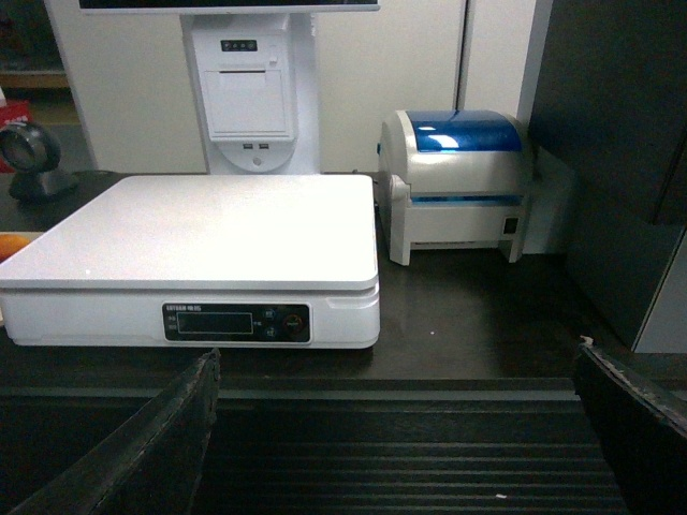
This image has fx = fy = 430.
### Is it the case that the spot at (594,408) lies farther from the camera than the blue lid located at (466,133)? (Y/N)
N

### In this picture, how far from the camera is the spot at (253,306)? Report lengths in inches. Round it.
It's about 15 in away.

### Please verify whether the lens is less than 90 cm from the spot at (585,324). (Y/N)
Y

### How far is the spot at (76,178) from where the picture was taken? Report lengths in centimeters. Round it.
The spot at (76,178) sits about 81 cm away.

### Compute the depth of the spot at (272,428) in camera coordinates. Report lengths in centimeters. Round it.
About 42 cm from the camera.

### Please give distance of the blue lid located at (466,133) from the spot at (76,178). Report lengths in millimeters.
About 720 mm apart.

